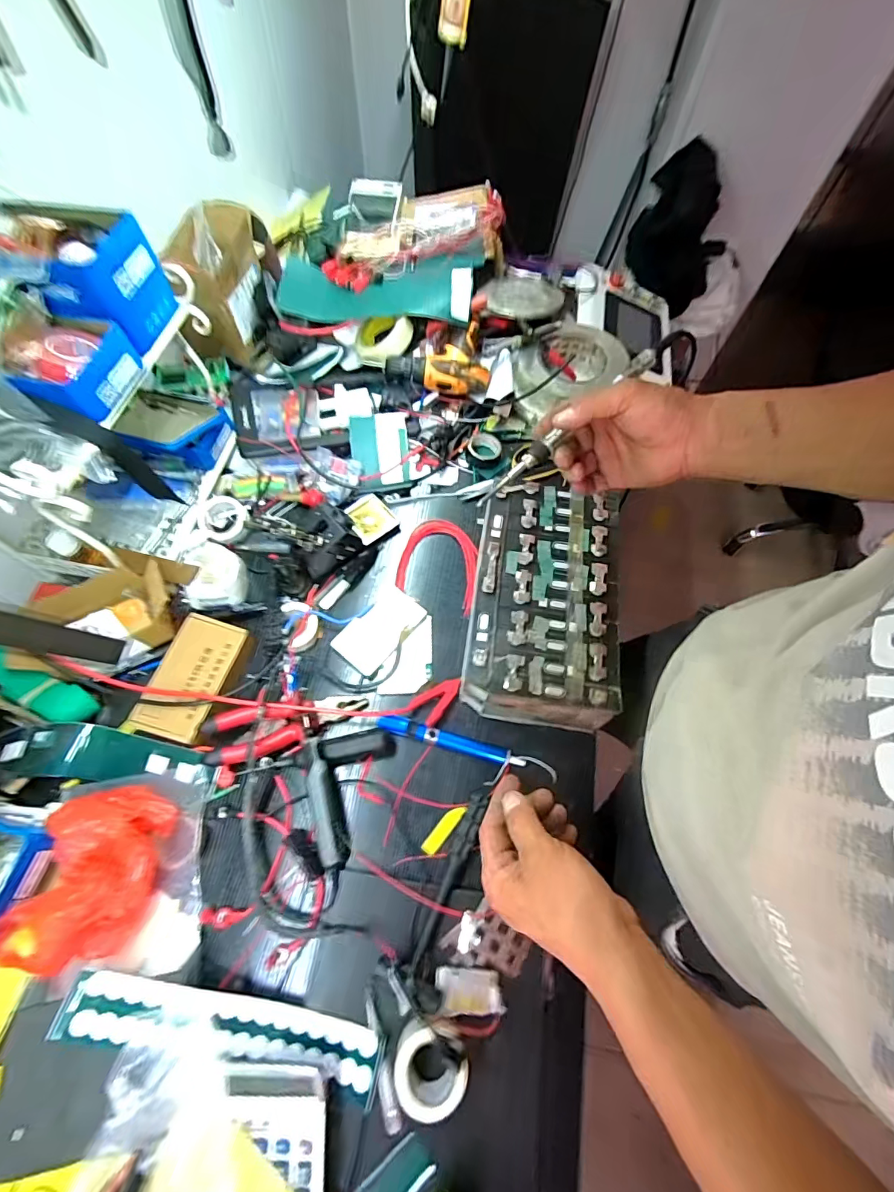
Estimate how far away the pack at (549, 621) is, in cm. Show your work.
Edges: (557, 478), (528, 725)
True span across the line of sight ≈ 33.4 cm
Apparent span = √((557 - 528)² + (725 - 478)²) = 249 px
Focal length ≈ 460 px
Distance from the camera = focal length × true span / apparent span = 460 × 33.4 / 249 = 61.7 cm
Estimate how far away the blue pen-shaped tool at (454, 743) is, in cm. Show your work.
Edges: (376, 719), (510, 761)
True span across the line of sight ≈ 17.8 cm
Apparent span = √((510 - 376)² + (761 - 719)²) = 140 px
Distance from the camera = focal length × true span / apparent span = 460 × 17.8 / 140 = 58.5 cm
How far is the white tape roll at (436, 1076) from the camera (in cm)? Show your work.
Edges: (422, 1020), (422, 1125)
True span across the line of sight ≈ 9.6 cm
Apparent span = 1125 - 1020 = 105 px
Distance from the camera = focal length × true span / apparent span = 460 × 9.6 / 105 = 42.1 cm
